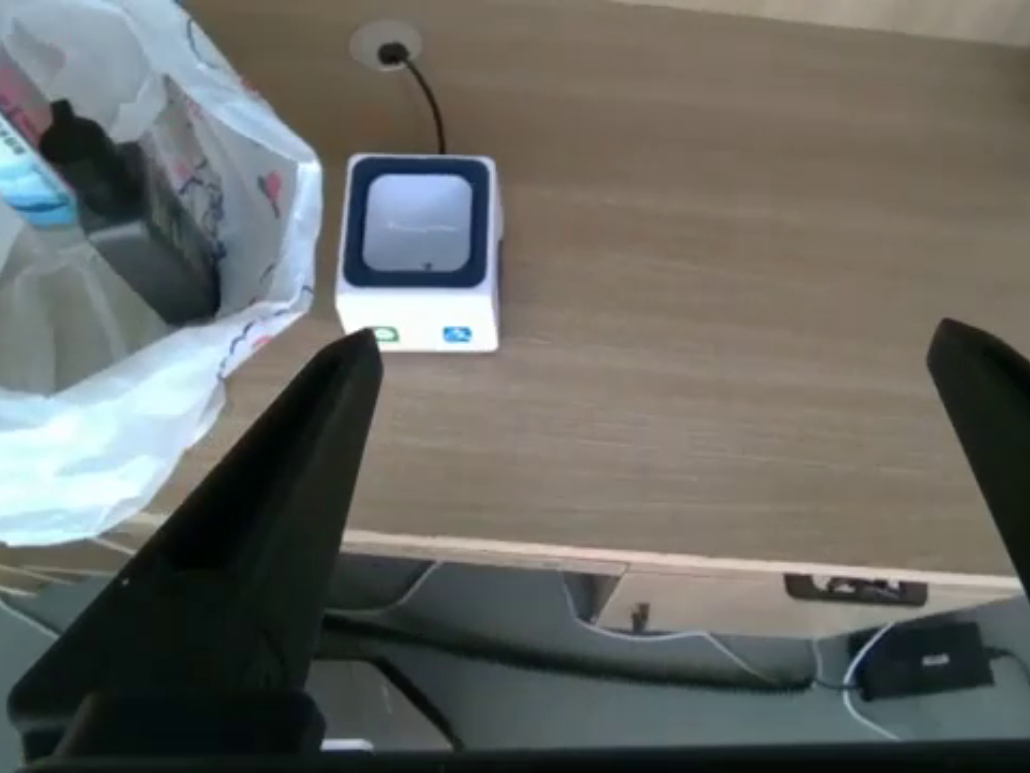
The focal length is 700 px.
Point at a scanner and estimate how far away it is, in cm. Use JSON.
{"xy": [419, 245], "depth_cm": 43.3}
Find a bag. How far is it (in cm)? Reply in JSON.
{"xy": [106, 409], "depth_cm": 35.3}
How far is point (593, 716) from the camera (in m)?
1.088
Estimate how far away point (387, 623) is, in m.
1.095
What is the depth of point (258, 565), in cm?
7.8
